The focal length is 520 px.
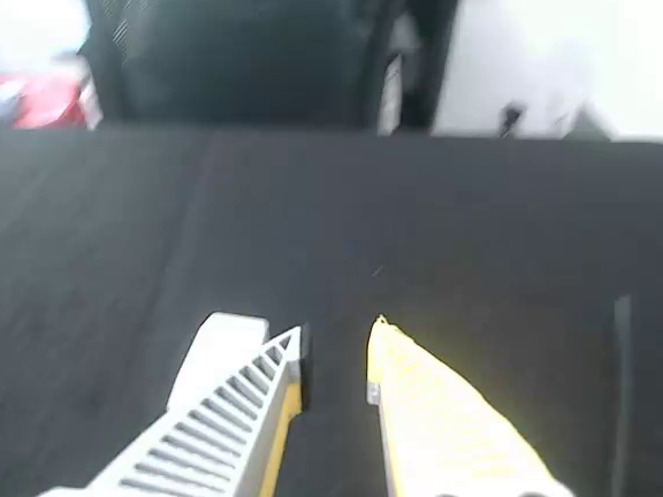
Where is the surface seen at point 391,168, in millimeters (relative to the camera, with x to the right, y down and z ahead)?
(47, -62, 407)

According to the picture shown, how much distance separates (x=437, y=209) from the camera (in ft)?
1.217

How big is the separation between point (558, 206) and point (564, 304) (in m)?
0.102

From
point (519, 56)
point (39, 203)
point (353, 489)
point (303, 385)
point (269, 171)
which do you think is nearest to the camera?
point (303, 385)

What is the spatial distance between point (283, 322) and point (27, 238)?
0.550 feet

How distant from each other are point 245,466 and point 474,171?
1.196ft

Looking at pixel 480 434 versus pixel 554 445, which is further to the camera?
pixel 554 445

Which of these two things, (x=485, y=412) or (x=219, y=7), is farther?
(x=219, y=7)

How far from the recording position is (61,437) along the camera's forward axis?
223mm

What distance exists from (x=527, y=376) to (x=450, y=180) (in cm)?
17.9

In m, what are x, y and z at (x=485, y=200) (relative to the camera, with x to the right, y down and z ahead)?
(0.112, -0.035, 0.383)

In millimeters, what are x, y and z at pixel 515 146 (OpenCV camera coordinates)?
(156, -86, 446)

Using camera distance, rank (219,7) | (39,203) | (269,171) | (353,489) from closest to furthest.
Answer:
1. (353,489)
2. (39,203)
3. (269,171)
4. (219,7)

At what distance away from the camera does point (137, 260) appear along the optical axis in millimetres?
309

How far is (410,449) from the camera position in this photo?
0.089 meters

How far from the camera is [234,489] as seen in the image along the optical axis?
80 millimetres

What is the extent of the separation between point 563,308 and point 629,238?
0.317ft

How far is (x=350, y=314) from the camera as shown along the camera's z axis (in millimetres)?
289

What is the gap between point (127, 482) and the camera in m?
0.079

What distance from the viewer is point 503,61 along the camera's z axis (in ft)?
3.844

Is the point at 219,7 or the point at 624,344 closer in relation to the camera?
the point at 624,344

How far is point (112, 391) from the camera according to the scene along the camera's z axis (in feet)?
0.792

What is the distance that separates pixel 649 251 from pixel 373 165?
200mm
